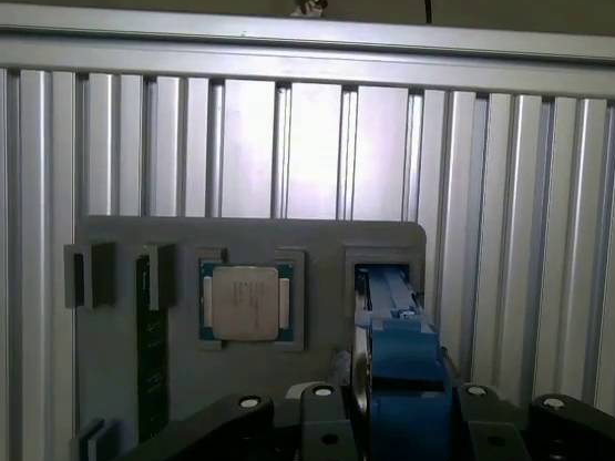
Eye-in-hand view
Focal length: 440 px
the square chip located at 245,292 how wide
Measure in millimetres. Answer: ~37 mm.
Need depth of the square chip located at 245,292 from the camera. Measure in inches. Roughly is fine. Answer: ~9 in.
